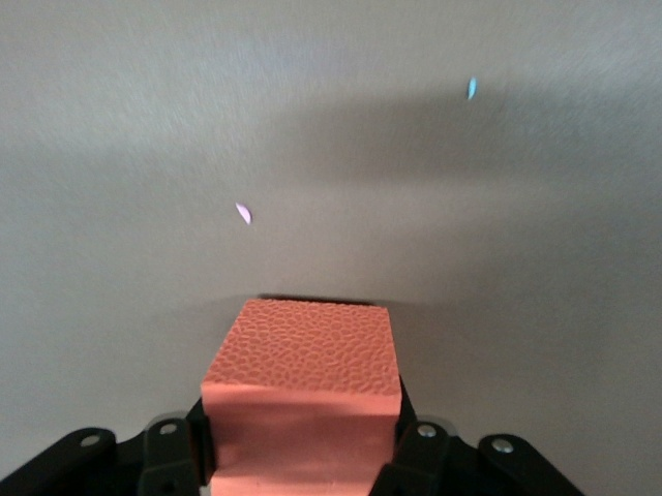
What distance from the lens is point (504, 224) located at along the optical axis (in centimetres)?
16.3

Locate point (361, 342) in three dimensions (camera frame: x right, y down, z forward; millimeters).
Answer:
(10, 33, 149)

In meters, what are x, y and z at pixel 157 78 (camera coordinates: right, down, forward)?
(-0.068, -0.067, 0.152)

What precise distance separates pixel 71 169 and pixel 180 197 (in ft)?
0.153

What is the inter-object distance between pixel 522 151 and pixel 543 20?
0.147ft

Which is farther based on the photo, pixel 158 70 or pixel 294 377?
pixel 158 70

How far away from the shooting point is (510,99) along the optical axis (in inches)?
5.83

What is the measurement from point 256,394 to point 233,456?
2.5 cm

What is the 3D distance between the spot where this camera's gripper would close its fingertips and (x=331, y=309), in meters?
0.040

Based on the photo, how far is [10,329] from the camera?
0.192 meters

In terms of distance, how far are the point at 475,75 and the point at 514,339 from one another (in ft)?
0.370

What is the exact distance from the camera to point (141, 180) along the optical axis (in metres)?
0.165

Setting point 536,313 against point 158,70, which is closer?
point 158,70

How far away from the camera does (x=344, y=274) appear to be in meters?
0.174

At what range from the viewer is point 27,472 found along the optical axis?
0.093 meters

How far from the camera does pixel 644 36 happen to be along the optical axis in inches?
5.49

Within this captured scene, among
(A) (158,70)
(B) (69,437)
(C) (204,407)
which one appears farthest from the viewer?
(A) (158,70)

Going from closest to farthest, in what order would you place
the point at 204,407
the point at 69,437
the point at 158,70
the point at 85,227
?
the point at 69,437, the point at 204,407, the point at 158,70, the point at 85,227

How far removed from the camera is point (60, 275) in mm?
181

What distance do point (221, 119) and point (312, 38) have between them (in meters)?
0.046

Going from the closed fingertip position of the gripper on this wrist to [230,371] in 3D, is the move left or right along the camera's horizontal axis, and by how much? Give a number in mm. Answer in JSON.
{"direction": "left", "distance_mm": 23}

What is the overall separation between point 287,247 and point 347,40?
83mm

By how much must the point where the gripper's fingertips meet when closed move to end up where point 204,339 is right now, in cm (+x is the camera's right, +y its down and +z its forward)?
(-5.1, -2.1, 2.4)

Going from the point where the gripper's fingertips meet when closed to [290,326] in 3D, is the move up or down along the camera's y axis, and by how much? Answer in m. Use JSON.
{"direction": "up", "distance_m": 0.033}

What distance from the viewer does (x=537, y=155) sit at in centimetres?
15.4

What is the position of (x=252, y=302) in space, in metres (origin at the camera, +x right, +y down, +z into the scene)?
(-0.035, 0.021, 0.172)

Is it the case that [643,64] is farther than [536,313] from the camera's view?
No
